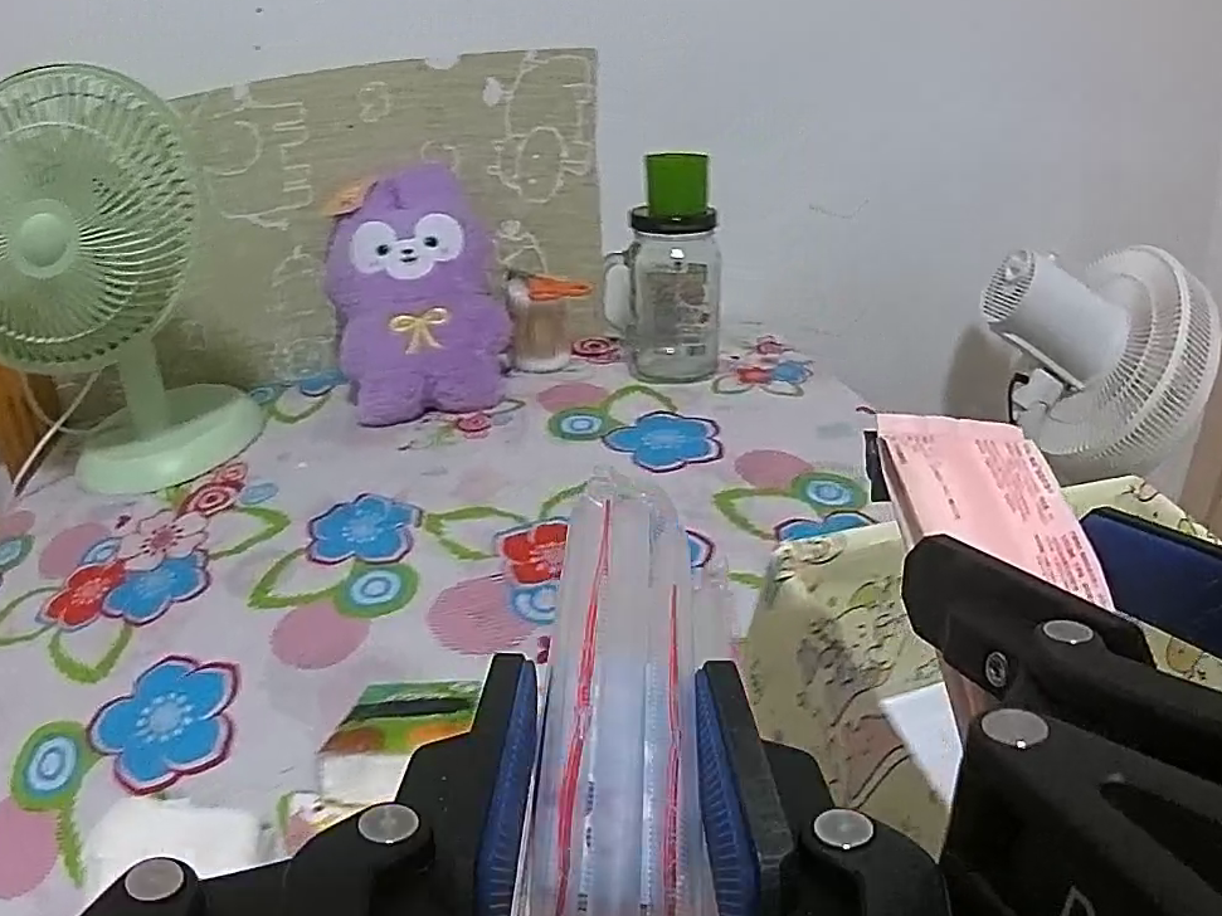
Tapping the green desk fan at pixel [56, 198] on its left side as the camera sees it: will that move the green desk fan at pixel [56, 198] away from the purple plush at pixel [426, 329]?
no
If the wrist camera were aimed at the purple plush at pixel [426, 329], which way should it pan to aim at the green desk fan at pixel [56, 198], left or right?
left
